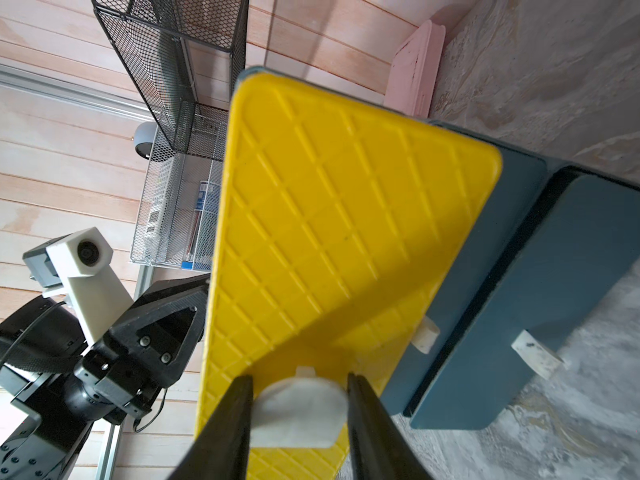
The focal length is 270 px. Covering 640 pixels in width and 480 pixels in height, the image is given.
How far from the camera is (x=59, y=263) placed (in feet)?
0.626

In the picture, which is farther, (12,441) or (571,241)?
(12,441)

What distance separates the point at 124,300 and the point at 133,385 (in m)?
0.067

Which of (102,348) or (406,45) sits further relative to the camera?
(406,45)

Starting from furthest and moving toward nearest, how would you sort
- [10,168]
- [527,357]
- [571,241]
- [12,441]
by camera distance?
[10,168] > [12,441] > [527,357] > [571,241]

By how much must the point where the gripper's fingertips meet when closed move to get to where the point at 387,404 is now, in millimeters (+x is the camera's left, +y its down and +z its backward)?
(-54, 62, -105)

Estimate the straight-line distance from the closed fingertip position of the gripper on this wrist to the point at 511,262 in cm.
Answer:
12.7

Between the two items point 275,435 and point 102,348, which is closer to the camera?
point 275,435

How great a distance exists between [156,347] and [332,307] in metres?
0.189

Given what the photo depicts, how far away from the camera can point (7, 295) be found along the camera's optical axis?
0.540 meters

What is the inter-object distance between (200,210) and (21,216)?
377 mm

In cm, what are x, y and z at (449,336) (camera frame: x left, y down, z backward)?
(-8.3, 5.8, -18.0)

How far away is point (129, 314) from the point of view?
0.198 metres

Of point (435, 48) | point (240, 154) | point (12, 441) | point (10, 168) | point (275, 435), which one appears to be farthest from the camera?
point (10, 168)

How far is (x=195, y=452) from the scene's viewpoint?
0.200 ft

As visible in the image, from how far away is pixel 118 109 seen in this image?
0.556 metres

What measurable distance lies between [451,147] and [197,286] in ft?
0.657

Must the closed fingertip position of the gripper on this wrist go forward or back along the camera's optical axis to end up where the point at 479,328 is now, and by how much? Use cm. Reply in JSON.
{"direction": "forward", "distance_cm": 7.6}

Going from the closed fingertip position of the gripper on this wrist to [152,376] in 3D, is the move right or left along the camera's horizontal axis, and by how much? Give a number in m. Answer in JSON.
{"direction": "left", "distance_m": 0.132}

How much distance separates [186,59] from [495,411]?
1.918 ft

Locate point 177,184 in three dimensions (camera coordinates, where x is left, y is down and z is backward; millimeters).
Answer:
(331, -119, -593)

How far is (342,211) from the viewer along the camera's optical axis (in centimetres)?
7.1

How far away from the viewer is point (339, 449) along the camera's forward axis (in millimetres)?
121

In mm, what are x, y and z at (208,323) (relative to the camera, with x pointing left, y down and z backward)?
(35, 24, -81)

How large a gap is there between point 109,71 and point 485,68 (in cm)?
65.5

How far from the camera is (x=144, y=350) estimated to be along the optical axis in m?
0.202

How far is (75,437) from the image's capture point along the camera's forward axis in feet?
0.790
